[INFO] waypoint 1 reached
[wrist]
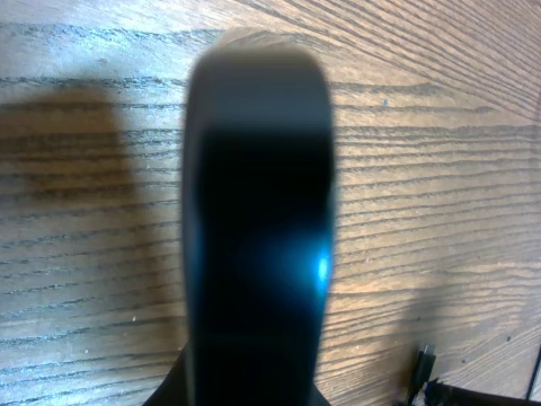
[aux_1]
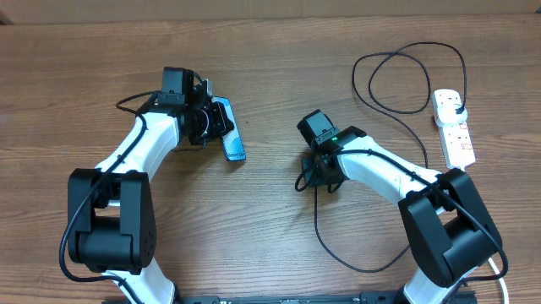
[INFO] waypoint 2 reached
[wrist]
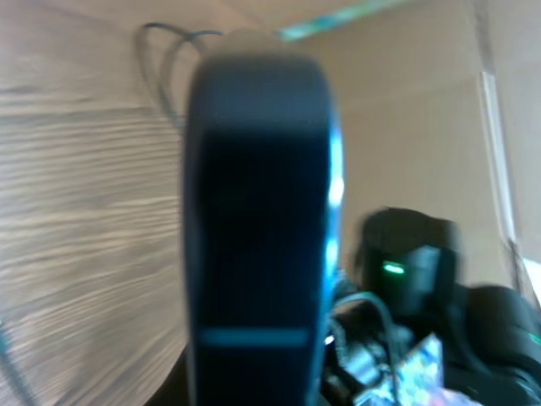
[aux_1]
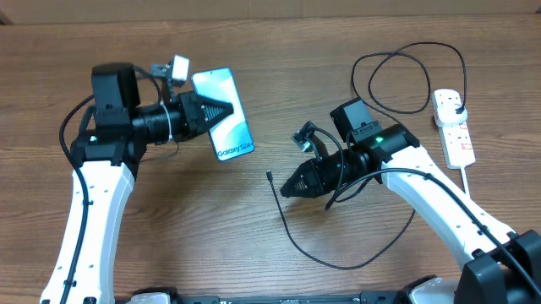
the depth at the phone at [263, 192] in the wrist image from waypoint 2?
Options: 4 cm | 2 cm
4 cm

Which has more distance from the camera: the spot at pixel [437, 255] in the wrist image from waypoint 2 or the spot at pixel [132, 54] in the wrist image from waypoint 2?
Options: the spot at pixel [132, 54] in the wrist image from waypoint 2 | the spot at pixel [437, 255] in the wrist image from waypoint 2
the spot at pixel [132, 54] in the wrist image from waypoint 2

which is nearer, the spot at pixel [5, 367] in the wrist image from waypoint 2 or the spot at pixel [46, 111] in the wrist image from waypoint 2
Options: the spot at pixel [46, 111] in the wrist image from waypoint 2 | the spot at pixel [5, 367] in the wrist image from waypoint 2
the spot at pixel [5, 367] in the wrist image from waypoint 2

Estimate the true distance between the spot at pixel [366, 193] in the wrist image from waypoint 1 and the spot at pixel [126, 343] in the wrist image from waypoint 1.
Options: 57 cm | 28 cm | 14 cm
14 cm

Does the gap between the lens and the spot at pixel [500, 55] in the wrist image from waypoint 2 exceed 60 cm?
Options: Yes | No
Yes

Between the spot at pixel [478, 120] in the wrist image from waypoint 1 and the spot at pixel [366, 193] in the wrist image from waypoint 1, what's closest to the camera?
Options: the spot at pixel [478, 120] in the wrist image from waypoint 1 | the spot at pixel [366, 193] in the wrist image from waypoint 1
the spot at pixel [366, 193] in the wrist image from waypoint 1

